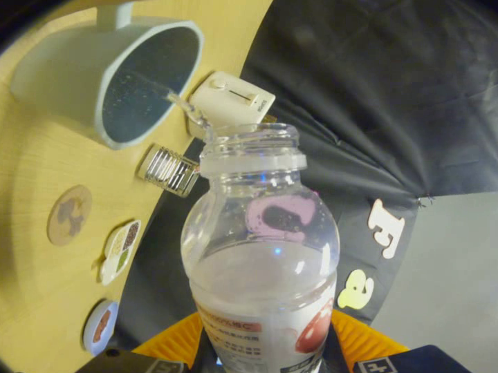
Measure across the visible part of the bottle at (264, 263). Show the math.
True size: about 6.2 cm
Endpoints: (183, 263), (337, 263)
Size in pixels = 337 - 183 = 154 px
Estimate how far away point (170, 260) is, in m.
0.735
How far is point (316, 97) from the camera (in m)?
0.775
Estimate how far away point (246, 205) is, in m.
0.080
